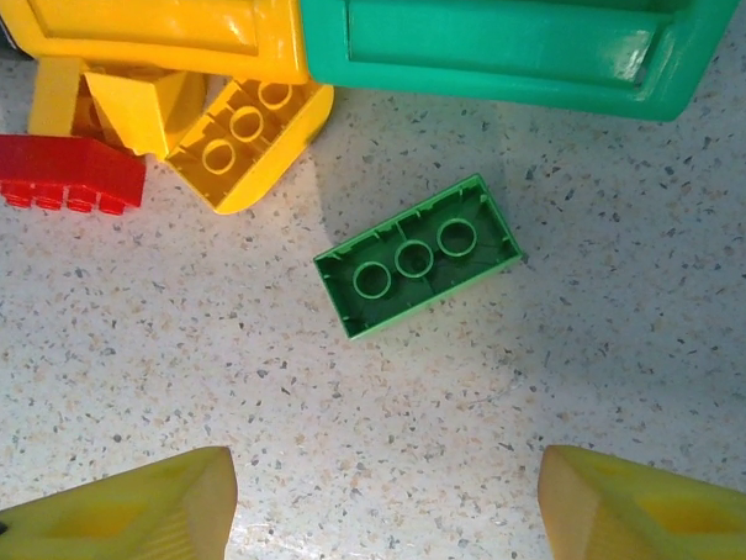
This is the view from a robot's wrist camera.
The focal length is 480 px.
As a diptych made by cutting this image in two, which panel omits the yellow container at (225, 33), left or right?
Right.
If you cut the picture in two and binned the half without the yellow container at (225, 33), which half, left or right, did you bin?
Right.
